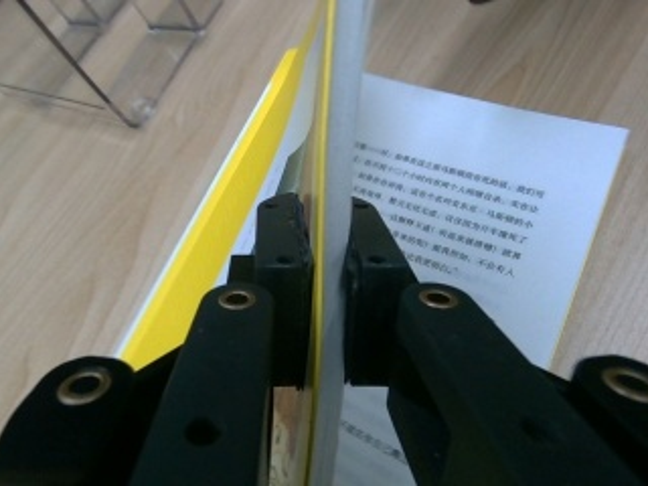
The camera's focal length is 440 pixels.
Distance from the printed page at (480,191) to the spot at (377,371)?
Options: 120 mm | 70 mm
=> 120 mm
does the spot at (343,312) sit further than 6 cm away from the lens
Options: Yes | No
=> Yes
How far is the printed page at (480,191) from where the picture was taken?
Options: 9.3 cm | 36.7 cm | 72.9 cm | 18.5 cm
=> 18.5 cm
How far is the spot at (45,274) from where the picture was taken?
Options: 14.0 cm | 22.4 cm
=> 22.4 cm
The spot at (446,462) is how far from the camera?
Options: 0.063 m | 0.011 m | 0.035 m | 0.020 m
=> 0.063 m
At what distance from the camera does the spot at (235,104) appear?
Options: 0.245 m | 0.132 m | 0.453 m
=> 0.245 m
